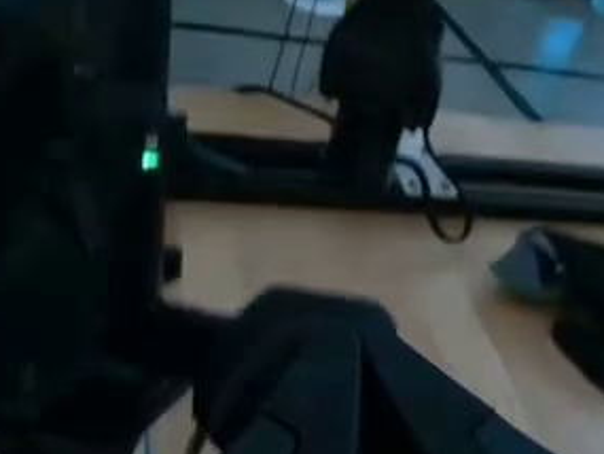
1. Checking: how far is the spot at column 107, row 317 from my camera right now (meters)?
approx. 0.173 meters
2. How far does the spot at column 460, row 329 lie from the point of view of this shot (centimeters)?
approx. 49.5 centimeters
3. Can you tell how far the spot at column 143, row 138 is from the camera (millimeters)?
approx. 173 millimeters
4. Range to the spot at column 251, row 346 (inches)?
approx. 6.2 inches
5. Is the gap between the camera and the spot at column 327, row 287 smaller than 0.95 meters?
yes
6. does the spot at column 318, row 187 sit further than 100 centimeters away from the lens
no
